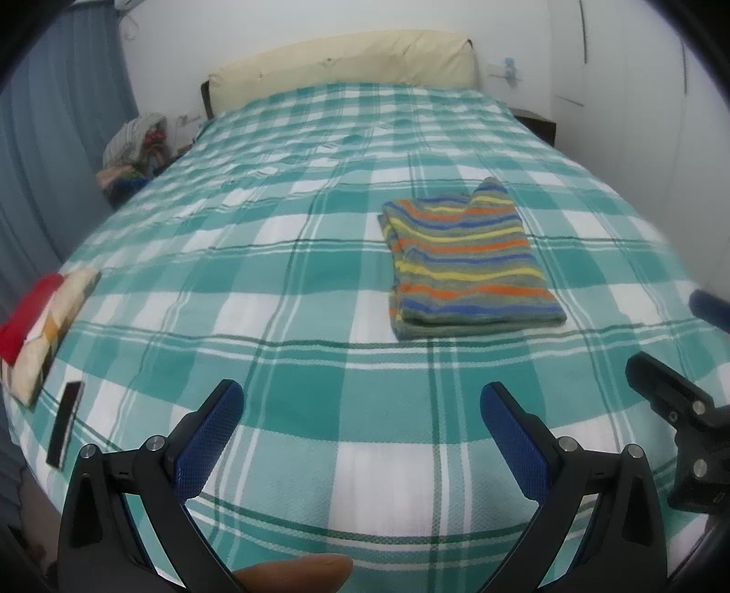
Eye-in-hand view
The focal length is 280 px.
Q1. Quick check: how far is the checked bedspread seen at column 283, row 292 from the point at column 164, row 405?
A1. Approximately 7.7 in.

Q2. Which is farther from the spot the photo was taken from, the point at column 373, row 226 or the checked bedspread seen at column 283, row 292?
A2. I'd go with the point at column 373, row 226.

Q3. I'm trying to tell which is farther from the camera, the point at column 379, row 88 or the striped garment seen at column 470, row 260.
A3. the point at column 379, row 88

Q4. Depth estimate for the point at column 164, row 405, please.
A4. It's roughly 9.1 in from the lens.

Q5. Camera-to-point at column 225, row 194 range?
A5. The camera is 23.8 in from the point at column 225, row 194.

